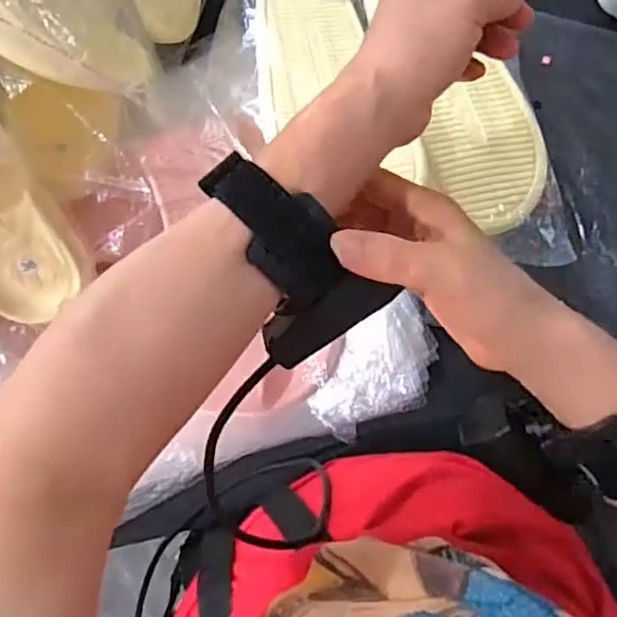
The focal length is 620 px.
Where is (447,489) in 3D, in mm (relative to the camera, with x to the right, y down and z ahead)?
(87, 110, 417)

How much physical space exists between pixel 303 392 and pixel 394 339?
3.23 inches

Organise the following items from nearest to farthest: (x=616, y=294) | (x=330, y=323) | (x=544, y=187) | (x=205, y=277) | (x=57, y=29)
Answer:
(x=205, y=277) → (x=330, y=323) → (x=57, y=29) → (x=544, y=187) → (x=616, y=294)

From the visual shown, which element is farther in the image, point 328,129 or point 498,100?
point 498,100

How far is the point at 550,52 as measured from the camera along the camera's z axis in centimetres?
51.6

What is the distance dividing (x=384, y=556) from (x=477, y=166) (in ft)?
0.891

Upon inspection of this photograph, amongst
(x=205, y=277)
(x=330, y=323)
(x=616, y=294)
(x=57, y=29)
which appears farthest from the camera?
(x=616, y=294)

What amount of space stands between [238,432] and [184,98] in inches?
10.52

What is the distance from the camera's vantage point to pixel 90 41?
383mm

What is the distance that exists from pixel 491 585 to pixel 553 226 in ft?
0.902

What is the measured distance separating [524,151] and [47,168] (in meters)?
0.358

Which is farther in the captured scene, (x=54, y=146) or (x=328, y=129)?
(x=54, y=146)

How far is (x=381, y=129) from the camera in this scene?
257 millimetres

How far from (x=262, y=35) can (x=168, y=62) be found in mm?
83

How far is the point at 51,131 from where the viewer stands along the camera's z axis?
17.84 inches

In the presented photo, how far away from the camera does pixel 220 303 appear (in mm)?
240

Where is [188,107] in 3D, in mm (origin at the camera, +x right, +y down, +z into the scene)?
(-97, -164, 484)

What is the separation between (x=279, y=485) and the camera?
1.542ft

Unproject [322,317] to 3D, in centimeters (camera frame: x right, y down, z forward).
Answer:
(0.6, 0.3, 29.2)

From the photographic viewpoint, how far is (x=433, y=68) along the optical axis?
257 mm

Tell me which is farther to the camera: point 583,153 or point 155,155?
point 583,153

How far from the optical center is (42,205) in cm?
42.7

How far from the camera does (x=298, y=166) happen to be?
9.58 inches
